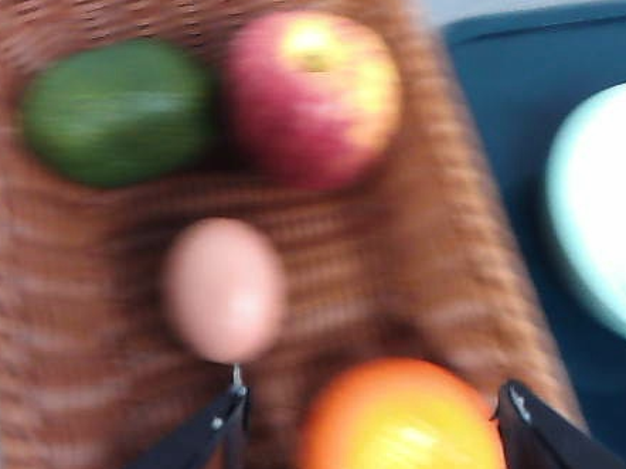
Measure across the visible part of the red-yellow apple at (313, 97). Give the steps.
Real size ≈ 7.4 cm
Endpoints: (313, 12), (313, 187)
Size in the image = 187 - 12 = 175 px
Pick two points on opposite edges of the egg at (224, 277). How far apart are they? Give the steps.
Real size ≈ 5.9 cm
Endpoints: (224, 218), (224, 362)
Size in the image = 362 - 218 = 144 px
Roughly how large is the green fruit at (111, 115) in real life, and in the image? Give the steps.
Real size ≈ 7.6 cm
Endpoints: (24, 138), (211, 91)
Size in the image = sqrt((211 - 24)^2 + (138 - 91)^2) = 193 px
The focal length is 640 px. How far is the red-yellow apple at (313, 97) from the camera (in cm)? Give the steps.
Distance from the camera = focal length * real size / size in the image = 640 * 7.4 / 175 = 27.1 cm
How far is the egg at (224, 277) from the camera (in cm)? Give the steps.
Distance from the camera = focal length * real size / size in the image = 640 * 5.9 / 144 = 26.2 cm
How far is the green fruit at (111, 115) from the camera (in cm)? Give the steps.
Distance from the camera = focal length * real size / size in the image = 640 * 7.6 / 193 = 25.2 cm
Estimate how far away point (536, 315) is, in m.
0.328
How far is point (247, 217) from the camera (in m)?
0.306
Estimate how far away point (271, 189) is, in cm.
31.2
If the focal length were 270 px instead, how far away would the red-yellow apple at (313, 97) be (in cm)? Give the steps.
Distance from the camera = focal length * real size / size in the image = 270 * 7.4 / 175 = 11.4 cm
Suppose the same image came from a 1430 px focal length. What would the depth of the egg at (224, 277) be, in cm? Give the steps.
Distance from the camera = focal length * real size / size in the image = 1430 * 5.9 / 144 = 58.6 cm
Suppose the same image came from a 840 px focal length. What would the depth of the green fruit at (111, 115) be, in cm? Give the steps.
Distance from the camera = focal length * real size / size in the image = 840 * 7.6 / 193 = 33.1 cm
